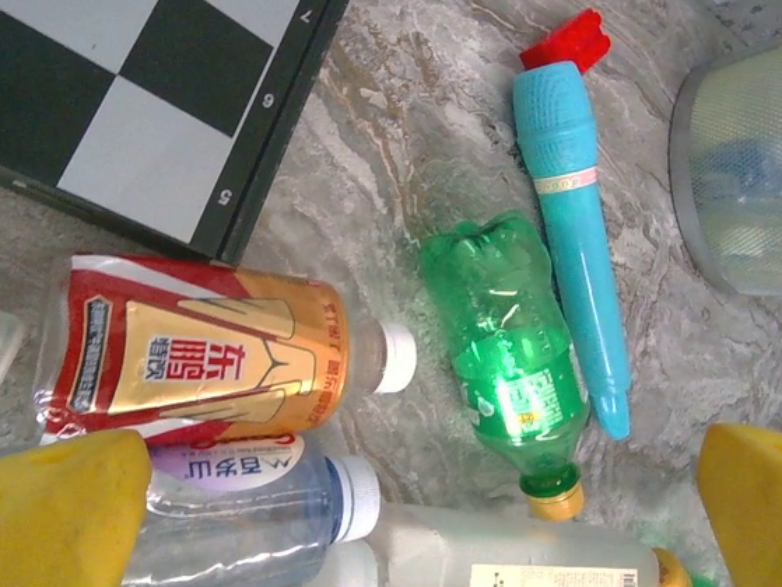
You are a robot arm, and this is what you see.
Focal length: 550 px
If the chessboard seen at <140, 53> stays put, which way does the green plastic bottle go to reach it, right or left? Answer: left
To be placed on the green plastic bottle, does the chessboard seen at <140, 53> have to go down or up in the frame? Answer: down
